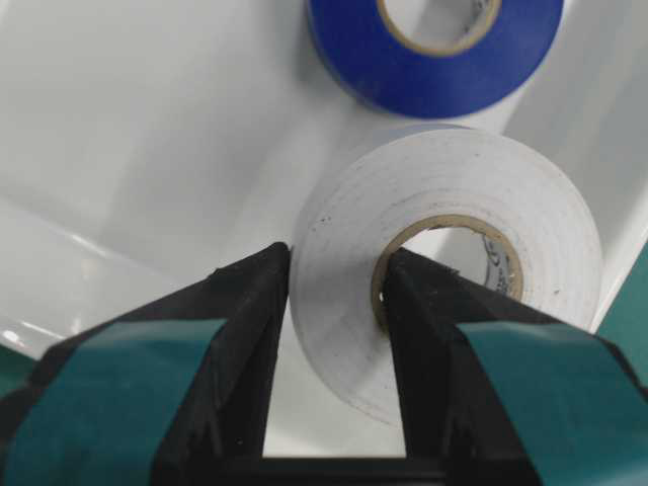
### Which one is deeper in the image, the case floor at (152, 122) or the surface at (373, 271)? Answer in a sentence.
The more distant is the case floor at (152, 122).

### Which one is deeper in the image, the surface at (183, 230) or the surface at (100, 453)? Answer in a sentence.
The more distant is the surface at (183, 230).

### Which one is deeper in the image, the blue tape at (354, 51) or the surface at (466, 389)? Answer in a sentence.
The more distant is the blue tape at (354, 51).

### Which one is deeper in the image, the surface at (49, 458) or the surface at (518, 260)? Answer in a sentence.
The more distant is the surface at (518, 260).

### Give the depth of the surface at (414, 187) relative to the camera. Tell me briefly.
Depth: 13.3 cm.

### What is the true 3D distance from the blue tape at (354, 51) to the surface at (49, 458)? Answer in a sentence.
They're about 15.1 cm apart.

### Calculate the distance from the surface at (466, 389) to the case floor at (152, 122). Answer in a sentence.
It comes to 15.3 cm.

